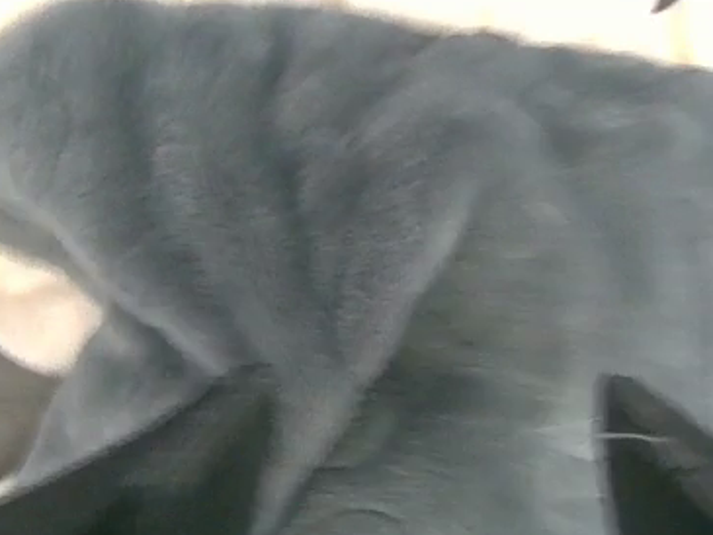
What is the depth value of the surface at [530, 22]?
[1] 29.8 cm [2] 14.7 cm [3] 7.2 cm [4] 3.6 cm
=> [1] 29.8 cm
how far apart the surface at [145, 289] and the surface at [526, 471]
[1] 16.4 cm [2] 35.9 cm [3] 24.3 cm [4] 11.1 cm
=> [4] 11.1 cm
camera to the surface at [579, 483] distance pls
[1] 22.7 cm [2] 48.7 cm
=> [1] 22.7 cm
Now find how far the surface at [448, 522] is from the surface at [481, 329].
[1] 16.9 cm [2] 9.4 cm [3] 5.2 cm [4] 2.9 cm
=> [3] 5.2 cm
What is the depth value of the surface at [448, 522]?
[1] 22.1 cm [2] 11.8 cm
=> [1] 22.1 cm
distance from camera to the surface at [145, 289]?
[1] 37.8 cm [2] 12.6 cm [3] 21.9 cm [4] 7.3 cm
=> [3] 21.9 cm
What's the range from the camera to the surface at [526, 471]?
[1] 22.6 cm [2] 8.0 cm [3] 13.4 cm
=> [1] 22.6 cm
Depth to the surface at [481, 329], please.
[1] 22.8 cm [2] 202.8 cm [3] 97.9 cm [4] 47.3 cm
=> [1] 22.8 cm
